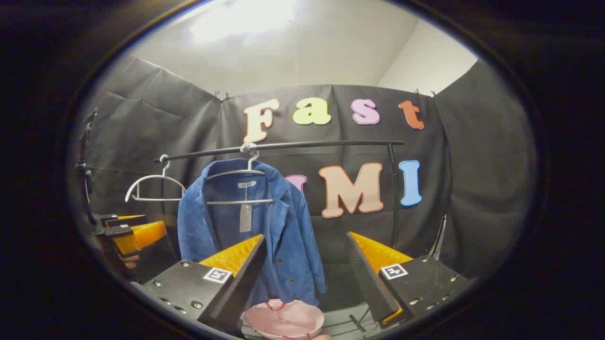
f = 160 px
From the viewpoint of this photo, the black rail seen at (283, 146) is 42.8 cm away.
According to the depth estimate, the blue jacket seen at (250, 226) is 39.4 cm from the camera.
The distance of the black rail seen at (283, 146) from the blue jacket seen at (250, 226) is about 28.3 cm.
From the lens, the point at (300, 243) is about 42.3 cm away.
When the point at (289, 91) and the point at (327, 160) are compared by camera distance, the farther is the point at (289, 91).
